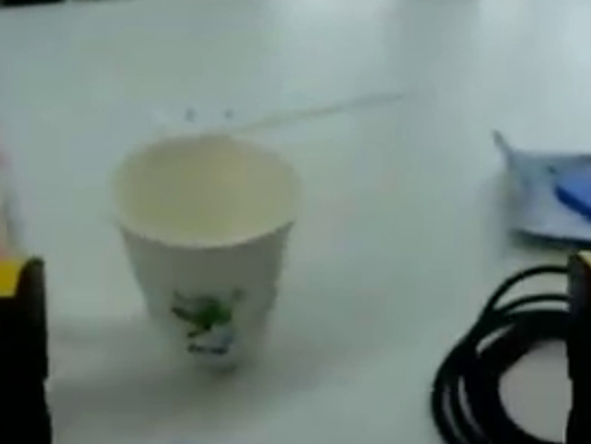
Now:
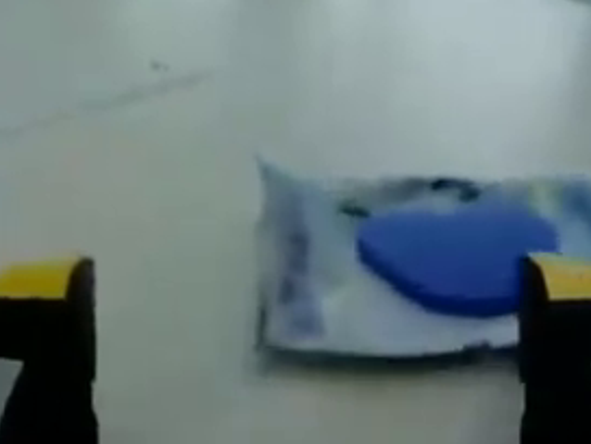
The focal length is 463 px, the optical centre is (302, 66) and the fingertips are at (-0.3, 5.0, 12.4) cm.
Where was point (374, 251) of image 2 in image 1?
[567, 191]
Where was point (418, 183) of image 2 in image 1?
[589, 158]
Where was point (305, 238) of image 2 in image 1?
[529, 181]
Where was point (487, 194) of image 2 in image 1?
out of view
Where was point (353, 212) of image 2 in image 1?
[551, 170]
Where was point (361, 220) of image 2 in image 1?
[556, 176]
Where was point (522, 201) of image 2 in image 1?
out of view
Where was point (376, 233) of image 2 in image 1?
[567, 182]
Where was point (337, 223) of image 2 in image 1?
[544, 175]
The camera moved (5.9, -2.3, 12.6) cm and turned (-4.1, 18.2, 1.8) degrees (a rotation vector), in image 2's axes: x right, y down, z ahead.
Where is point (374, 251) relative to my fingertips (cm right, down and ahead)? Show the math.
Same point in image 1: (567, 191)
Lens distortion: too large to triangulate
Depth by eye: about 19.3 cm
Right of the camera: about 3.2 cm
Down from the camera: about 8.2 cm
From the fingertips = (right, down, depth) - fingertips = (3.2, 8.2, 19.3) - (-0.3, 5.0, 12.4) = (3.5, 3.2, 6.9) cm
Between the fingers? no
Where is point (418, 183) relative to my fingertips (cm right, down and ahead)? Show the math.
Same point in image 1: (589, 158)
Lens distortion: too large to triangulate
Depth by eye: about 25.6 cm
Right of the camera: about 6.7 cm
Down from the camera: about 6.8 cm
From the fingertips = (right, down, depth) - fingertips = (6.7, 6.8, 25.6) - (-0.3, 5.0, 12.4) = (7.0, 1.8, 13.2) cm
Between the fingers? no
